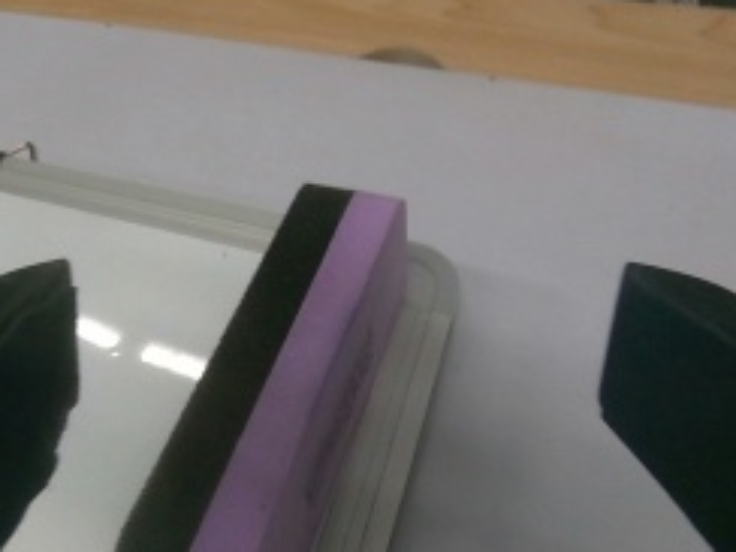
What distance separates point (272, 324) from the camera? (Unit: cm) Approximately 15.4cm
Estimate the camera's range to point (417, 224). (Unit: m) Approximately 0.244m
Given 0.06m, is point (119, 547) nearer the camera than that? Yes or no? No
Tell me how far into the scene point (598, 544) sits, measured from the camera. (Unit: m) Approximately 0.181m
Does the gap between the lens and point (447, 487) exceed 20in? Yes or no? No
